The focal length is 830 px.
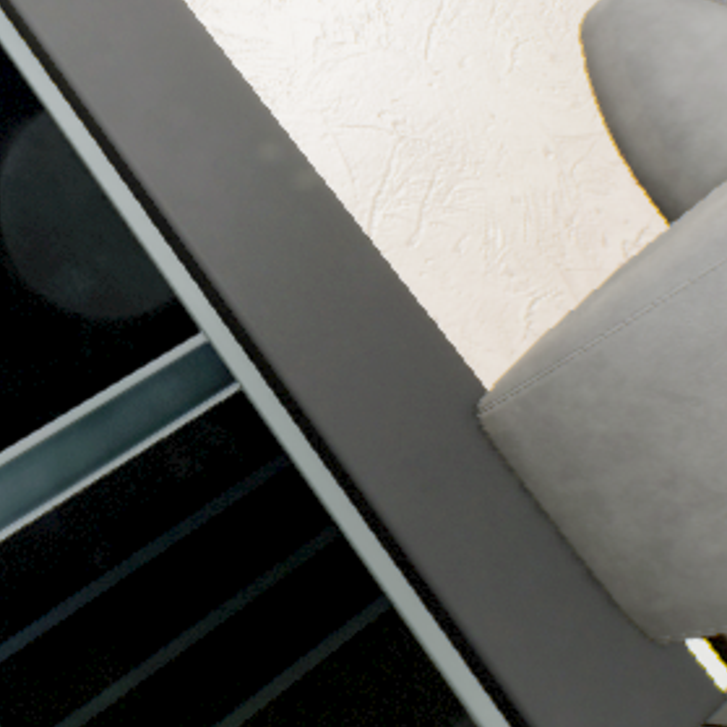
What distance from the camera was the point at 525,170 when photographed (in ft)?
5.73

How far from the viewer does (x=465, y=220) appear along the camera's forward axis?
1.66 metres

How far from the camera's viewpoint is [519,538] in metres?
1.46

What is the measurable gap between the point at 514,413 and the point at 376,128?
2.12 feet

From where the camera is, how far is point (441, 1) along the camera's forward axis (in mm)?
1827

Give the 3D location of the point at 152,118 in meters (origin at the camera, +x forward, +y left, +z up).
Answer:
(1.48, 0.40, 0.46)

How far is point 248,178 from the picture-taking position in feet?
4.94

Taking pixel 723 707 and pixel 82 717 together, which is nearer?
pixel 82 717

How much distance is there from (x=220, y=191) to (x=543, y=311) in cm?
64

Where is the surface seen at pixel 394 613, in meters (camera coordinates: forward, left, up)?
(1.45, -0.04, -0.41)

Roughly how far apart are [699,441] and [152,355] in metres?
0.85

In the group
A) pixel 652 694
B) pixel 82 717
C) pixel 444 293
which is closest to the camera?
pixel 82 717

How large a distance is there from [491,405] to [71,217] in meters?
0.82

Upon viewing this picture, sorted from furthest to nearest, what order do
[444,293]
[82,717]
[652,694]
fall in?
[444,293] → [652,694] → [82,717]

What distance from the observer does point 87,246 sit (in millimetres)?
1473

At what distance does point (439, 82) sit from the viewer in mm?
1753

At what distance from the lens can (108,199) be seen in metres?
1.51

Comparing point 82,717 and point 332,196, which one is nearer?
point 82,717

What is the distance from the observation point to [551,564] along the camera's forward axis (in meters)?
1.46

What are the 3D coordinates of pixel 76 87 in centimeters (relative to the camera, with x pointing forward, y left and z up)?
(146, 54, 52)

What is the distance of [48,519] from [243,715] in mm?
434

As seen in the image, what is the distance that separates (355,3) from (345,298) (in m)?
0.69
